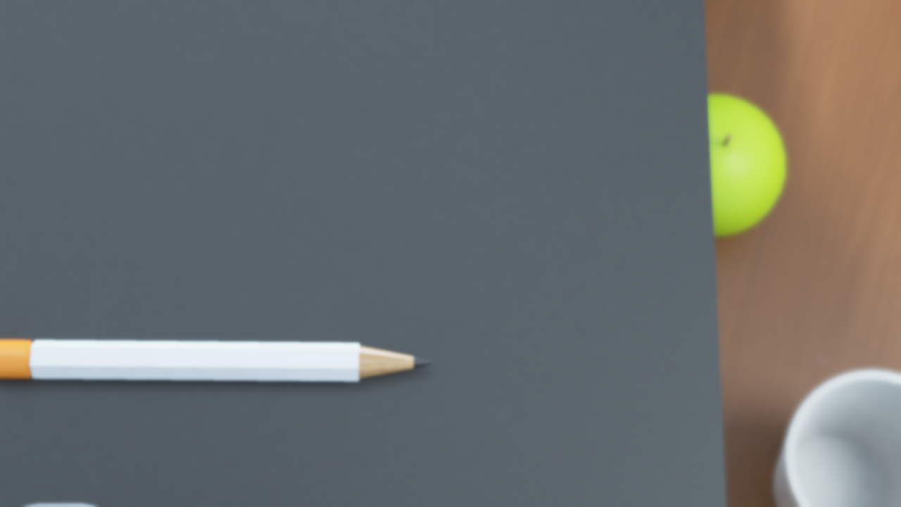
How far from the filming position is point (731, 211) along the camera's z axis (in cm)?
74.5

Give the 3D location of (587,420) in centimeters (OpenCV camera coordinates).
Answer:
(2.8, 3.4, 36.6)

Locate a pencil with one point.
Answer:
[198,360]

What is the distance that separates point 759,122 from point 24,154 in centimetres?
43.4

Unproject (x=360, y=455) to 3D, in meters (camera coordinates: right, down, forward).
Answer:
(-0.018, 0.042, 0.363)

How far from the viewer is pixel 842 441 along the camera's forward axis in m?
0.76

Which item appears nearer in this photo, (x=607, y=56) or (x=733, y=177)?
(x=607, y=56)

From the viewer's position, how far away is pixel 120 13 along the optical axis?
1.271 ft

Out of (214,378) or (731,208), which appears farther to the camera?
(731,208)

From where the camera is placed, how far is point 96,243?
37.3 centimetres

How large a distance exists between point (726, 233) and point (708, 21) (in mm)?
113

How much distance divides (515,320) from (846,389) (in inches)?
14.25

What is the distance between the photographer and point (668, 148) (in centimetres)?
38.2

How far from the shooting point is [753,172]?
0.74 m

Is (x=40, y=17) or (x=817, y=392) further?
(x=817, y=392)

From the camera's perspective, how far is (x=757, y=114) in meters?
0.75

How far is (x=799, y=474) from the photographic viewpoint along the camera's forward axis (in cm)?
75.6

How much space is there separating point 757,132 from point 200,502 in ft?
1.44
